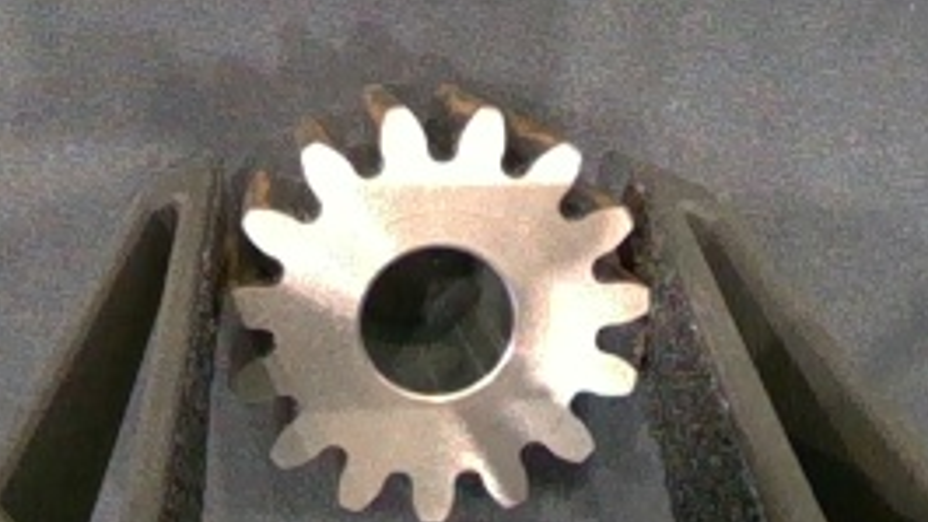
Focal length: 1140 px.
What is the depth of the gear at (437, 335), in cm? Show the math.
True span: about 4.4 cm
Edge pixels: (420, 516), (460, 97)
Span in pixels = sqrt((460 - 420)^2 + (516 - 97)^2) = 421 px
Depth = focal length * true span / span in pixels = 1140 * 4.4 / 421 = 11.9 cm
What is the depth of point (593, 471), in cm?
14.2
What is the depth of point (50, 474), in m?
0.087
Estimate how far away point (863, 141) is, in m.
0.136
